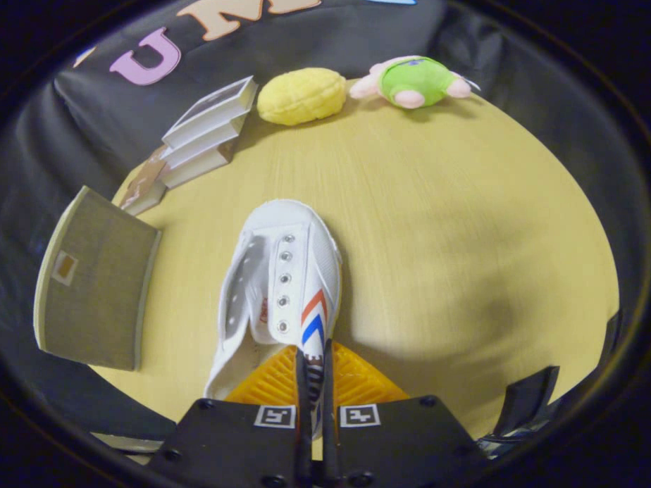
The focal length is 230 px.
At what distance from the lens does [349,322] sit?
183 mm

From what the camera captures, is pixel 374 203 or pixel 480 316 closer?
pixel 480 316

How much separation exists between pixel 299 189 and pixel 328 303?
7.49 inches

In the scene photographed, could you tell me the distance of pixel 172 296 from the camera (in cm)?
26.0

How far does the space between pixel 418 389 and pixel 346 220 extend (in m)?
0.195

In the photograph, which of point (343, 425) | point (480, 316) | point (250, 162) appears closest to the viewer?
point (343, 425)

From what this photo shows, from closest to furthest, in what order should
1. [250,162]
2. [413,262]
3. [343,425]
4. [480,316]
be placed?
[343,425] → [480,316] → [413,262] → [250,162]

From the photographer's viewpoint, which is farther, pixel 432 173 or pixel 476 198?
pixel 432 173

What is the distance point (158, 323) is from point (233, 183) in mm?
268

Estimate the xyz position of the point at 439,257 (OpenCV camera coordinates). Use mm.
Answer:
(102, 12, 189)

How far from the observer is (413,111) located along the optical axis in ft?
1.000

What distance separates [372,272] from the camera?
0.658ft

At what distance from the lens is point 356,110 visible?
1.132ft

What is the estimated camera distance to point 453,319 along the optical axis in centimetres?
15.8

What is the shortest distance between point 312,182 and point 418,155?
14.2cm

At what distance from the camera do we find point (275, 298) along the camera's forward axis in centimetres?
14.9

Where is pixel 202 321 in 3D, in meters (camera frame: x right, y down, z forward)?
(-0.142, 0.102, 0.227)

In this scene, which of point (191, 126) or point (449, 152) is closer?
point (449, 152)

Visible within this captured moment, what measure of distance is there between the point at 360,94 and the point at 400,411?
1.451ft

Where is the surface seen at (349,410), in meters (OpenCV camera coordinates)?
(0.010, 0.072, 0.065)

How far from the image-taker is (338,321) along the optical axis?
0.185 meters

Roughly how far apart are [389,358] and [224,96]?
54.0cm

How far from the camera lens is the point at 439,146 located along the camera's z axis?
0.839ft
